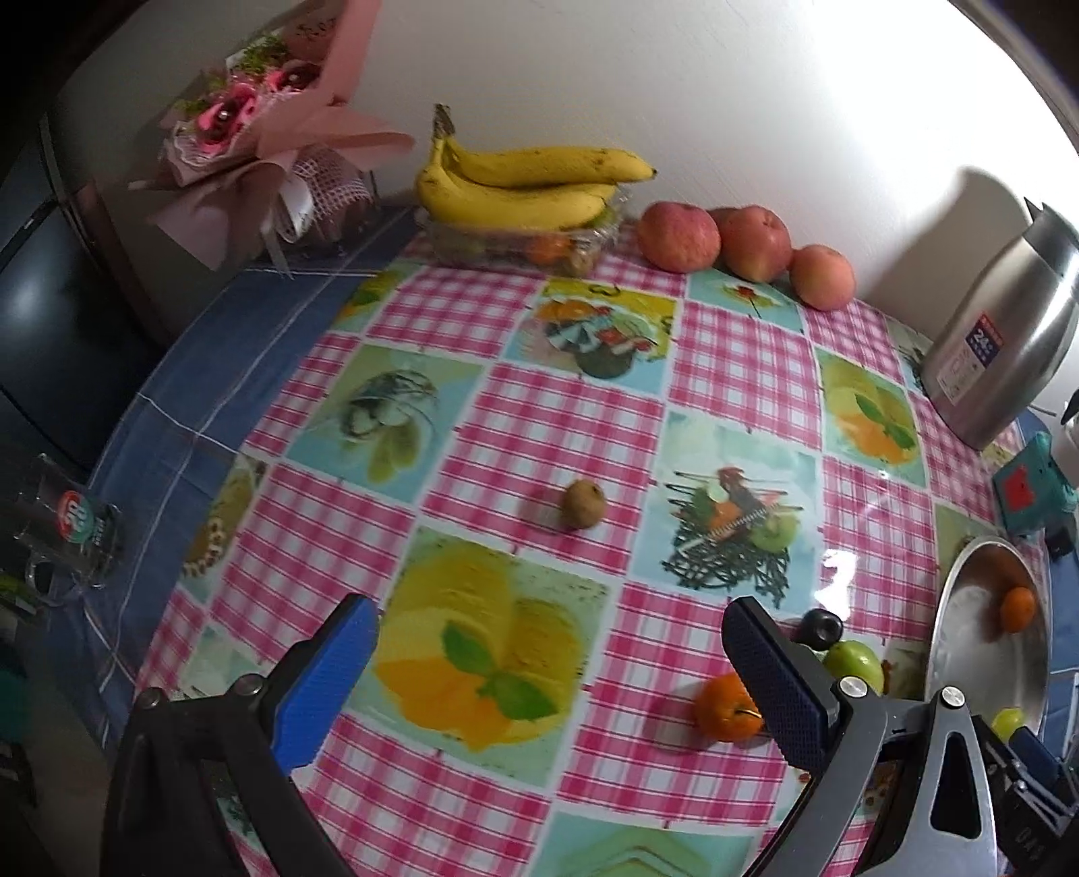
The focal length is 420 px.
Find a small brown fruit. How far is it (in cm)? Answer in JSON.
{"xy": [582, 506], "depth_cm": 21.4}
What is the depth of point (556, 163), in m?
0.292
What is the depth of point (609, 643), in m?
0.200
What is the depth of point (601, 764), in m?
0.169
